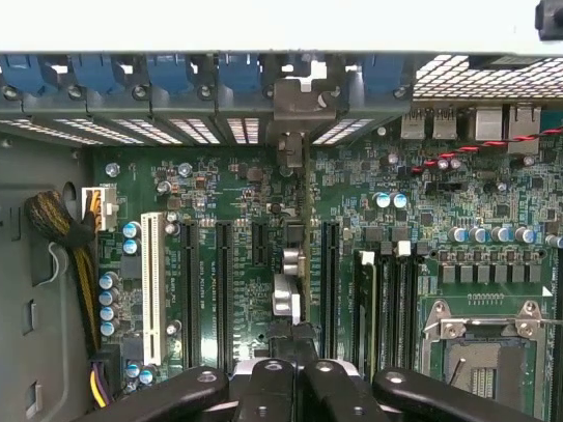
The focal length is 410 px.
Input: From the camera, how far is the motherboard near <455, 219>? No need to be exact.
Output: 24 cm.
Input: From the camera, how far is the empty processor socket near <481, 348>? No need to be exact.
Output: 25 cm.
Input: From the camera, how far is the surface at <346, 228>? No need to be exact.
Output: 24 cm.
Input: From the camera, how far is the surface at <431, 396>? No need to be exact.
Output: 10 cm.
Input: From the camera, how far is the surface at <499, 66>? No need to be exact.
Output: 11 cm.
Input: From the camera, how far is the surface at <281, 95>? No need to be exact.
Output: 13 cm.
